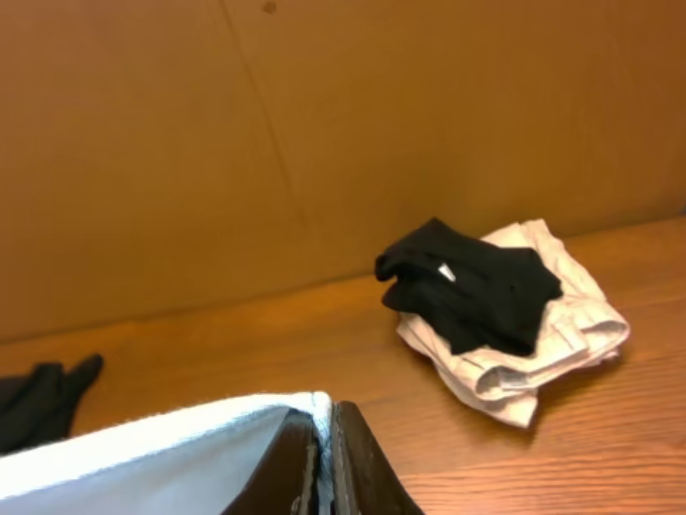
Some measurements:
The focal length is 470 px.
the spot at pixel (463, 238) distance from lens ... 0.712 m
camera range to the spot at pixel (653, 163) ... 0.750 m
farther from lens, the spot at pixel (9, 332) or the spot at pixel (608, 85) ... the spot at pixel (9, 332)
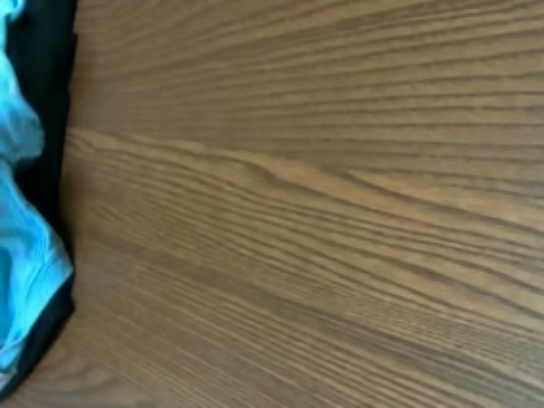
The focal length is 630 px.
the spot at pixel (387, 141) distance from lens ... 0.306 m
camera range to the spot at pixel (464, 328) ... 0.260 m
farther from lens, the spot at pixel (350, 193) or the spot at pixel (160, 37) ... the spot at pixel (160, 37)
